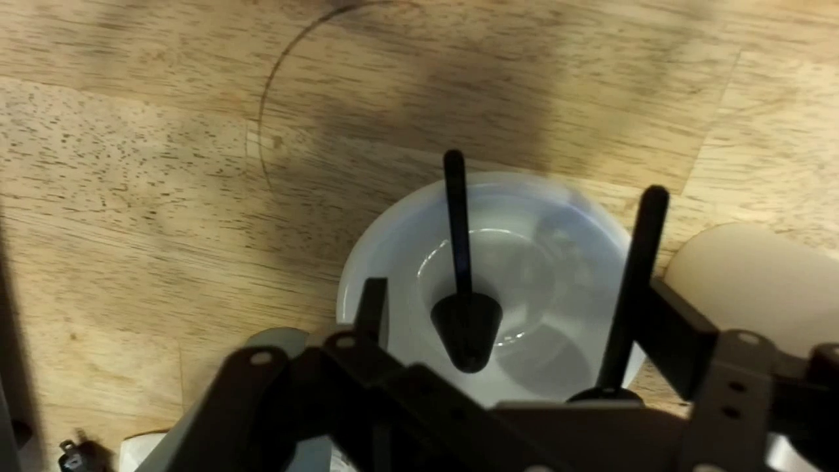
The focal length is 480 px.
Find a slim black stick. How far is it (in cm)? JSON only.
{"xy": [453, 159], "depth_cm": 19.1}
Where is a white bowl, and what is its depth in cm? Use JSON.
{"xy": [548, 241], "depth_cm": 22.3}
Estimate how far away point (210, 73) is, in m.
0.21
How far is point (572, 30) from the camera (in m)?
0.20
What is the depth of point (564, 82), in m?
0.20
